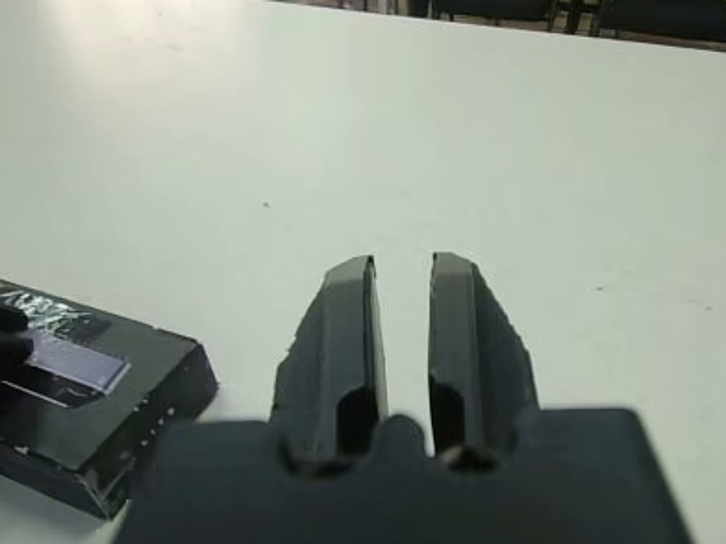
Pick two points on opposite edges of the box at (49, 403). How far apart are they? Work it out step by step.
Actual span ≈ 6.0 cm
Opposite edges: (13, 480), (94, 309)
Apparent span = √((94 - 13)² + (480 - 309)²) = 189 px
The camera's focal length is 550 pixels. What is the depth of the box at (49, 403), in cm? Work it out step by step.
Distance = focal length · actual span / apparent span = 550 · 6.0 / 189 = 17.5 cm
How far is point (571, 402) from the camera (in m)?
0.201
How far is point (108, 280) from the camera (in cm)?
25.3
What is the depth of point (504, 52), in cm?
52.3
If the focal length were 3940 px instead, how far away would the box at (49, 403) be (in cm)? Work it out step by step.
Distance = focal length · actual span / apparent span = 3940 · 6.0 / 189 = 125.1 cm
